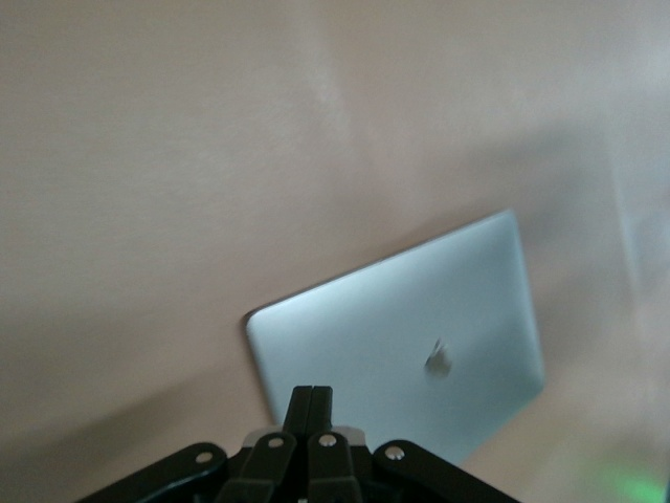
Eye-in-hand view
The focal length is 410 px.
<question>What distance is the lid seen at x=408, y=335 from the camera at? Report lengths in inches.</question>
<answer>The camera is 14.1 inches from the lid seen at x=408, y=335.</answer>
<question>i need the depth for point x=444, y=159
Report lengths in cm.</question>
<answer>38.7 centimeters.</answer>
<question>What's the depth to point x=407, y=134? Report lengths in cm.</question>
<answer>About 36.3 centimeters from the camera.</answer>
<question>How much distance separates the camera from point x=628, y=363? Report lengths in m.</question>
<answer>Point x=628, y=363 sits about 0.587 meters away.</answer>
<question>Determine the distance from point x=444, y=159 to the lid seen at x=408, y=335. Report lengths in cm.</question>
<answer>Best guess: 16.9 centimeters.</answer>
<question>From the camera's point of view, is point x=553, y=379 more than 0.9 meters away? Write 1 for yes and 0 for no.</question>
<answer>0</answer>
